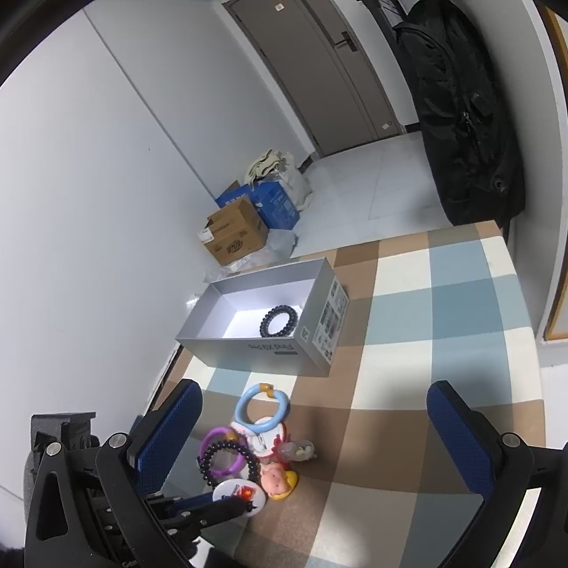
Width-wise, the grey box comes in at 11.5 cm.
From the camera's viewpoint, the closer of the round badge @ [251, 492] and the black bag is the round badge.
